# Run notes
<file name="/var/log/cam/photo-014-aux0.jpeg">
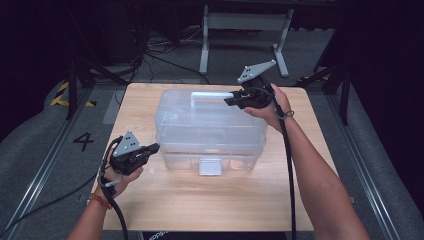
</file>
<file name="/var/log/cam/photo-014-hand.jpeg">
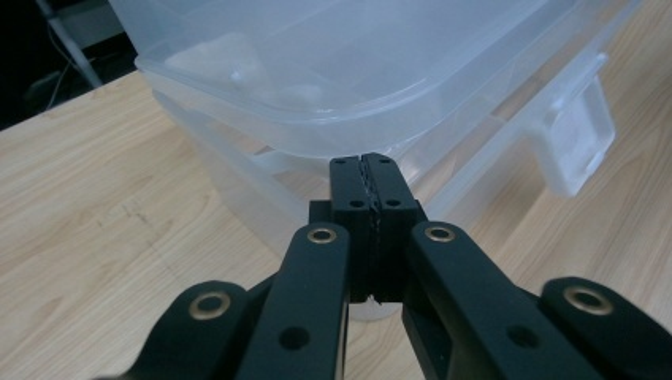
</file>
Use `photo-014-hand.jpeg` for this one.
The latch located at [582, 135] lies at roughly 20.5cm from the camera.
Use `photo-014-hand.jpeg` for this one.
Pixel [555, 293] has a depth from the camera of 6.1cm.
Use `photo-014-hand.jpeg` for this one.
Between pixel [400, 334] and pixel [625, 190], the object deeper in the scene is pixel [625, 190].
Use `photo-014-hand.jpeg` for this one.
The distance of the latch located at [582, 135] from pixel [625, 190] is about 8.8cm.
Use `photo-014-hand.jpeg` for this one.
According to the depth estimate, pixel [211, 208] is 26.7cm from the camera.
